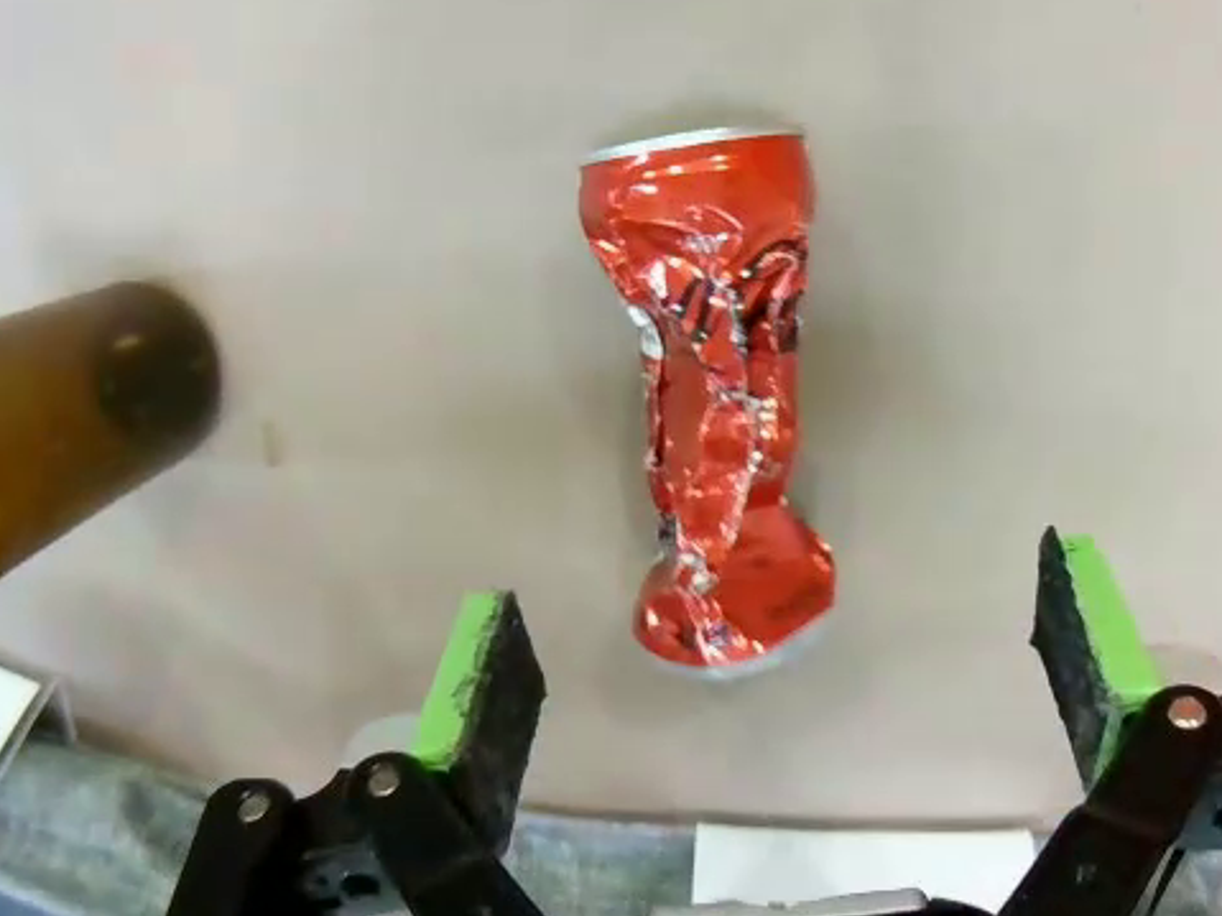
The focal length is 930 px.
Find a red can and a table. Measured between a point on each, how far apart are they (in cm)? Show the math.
Red can: pixel (715, 391), depth ≈ 19.0 cm
Table: pixel (1185, 228), depth ≈ 22.9 cm
Offset in the image plane ≈ 13.3 cm
Depth offset = 22.9 - 19.0 = 3.9 cm
Straight-line distance = √(offset in the image plane² + depth offset²) = √(13.3² + 3.9²) = 13.9 cm
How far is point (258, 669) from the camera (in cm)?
25.1
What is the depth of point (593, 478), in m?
0.240
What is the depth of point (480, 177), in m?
0.224
